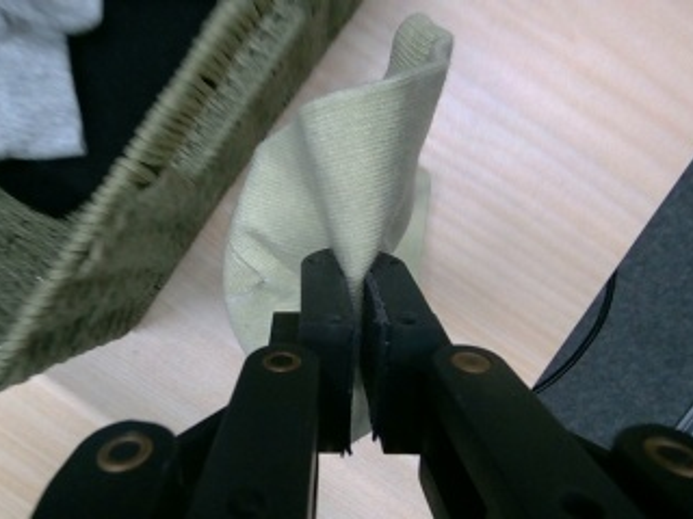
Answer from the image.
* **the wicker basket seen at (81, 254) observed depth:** 0.133 meters.
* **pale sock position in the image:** (341, 206)
